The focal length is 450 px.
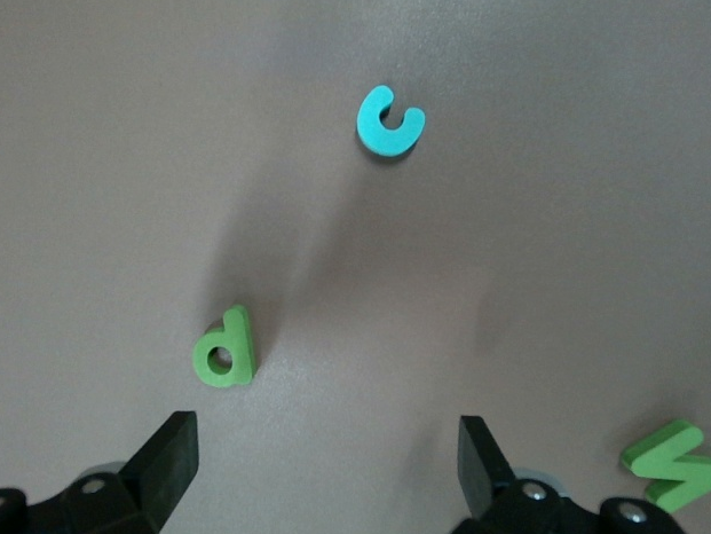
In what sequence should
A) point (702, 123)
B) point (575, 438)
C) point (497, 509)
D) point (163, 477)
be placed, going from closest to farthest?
point (497, 509), point (163, 477), point (702, 123), point (575, 438)

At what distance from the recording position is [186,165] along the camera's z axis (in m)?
0.178

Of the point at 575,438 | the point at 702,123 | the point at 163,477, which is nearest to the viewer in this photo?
the point at 163,477

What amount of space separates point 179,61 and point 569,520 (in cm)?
19.5

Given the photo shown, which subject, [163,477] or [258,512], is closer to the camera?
[163,477]

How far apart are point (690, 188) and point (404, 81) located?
0.395 feet

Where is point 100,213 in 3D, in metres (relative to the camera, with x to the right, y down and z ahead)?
(-0.105, -0.022, 0.182)

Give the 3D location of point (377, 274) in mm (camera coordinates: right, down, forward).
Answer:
(9, 3, 183)

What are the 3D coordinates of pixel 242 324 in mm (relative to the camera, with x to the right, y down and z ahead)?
(-46, 23, 180)

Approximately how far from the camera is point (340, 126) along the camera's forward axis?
174mm

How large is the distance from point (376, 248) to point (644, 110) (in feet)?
0.382

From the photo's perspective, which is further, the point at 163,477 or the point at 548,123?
the point at 548,123

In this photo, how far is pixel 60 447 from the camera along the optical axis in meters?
0.198

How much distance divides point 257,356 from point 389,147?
0.336ft

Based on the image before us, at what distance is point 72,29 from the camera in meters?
0.172

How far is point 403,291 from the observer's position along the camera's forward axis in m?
0.183

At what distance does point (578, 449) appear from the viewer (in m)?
0.191

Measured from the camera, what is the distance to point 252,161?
17.7cm

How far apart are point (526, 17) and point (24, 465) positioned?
28.5 centimetres

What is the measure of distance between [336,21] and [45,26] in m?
0.113

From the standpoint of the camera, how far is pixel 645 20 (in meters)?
0.165

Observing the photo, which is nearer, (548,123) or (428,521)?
(548,123)

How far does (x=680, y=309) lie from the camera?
0.593 feet
